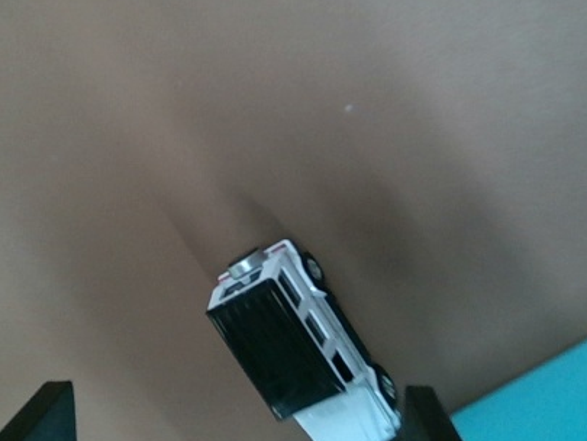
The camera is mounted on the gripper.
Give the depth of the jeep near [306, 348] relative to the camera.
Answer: Around 26.9 centimeters
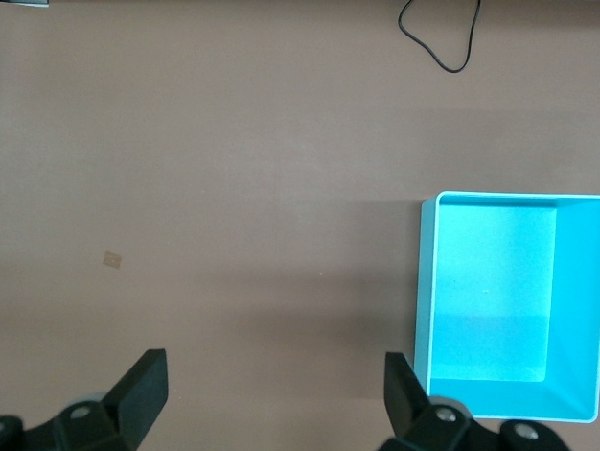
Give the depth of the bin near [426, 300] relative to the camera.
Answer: Around 55.5 centimeters
